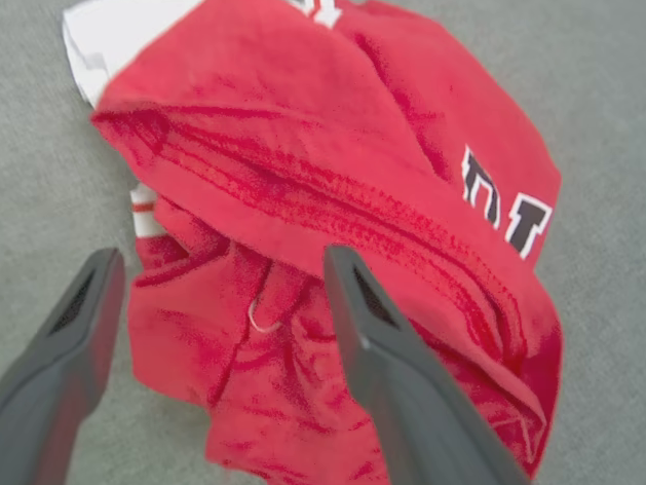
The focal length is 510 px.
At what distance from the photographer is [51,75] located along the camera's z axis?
20.3 cm

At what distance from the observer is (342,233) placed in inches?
5.80

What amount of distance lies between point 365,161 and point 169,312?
7.9 centimetres

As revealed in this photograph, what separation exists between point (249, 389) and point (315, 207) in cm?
6.0

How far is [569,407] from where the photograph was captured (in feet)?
0.753

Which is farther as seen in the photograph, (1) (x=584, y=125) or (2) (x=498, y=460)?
(1) (x=584, y=125)

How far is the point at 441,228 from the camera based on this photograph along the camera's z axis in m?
0.145

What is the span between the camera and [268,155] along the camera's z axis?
0.149 meters

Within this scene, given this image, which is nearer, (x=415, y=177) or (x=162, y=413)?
(x=415, y=177)

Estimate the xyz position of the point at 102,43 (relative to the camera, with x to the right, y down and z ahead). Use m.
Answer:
(-0.100, -0.090, 0.208)

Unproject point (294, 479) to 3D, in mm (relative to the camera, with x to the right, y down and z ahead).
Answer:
(-9, 70, 159)

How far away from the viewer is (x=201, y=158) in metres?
0.160

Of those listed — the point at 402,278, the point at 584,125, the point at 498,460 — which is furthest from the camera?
the point at 584,125

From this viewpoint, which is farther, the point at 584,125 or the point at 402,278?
the point at 584,125

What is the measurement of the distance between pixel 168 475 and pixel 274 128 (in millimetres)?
124

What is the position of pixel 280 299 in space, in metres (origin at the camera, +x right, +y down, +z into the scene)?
(-0.014, 0.018, 0.160)

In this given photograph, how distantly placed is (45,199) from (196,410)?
0.100 meters

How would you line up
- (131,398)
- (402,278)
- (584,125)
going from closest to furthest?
(402,278) < (131,398) < (584,125)

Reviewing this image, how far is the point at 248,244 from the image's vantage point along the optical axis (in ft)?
0.493

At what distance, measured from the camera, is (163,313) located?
6.45 inches

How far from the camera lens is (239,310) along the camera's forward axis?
0.532ft

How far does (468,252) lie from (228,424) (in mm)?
88

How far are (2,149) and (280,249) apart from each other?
0.436 ft
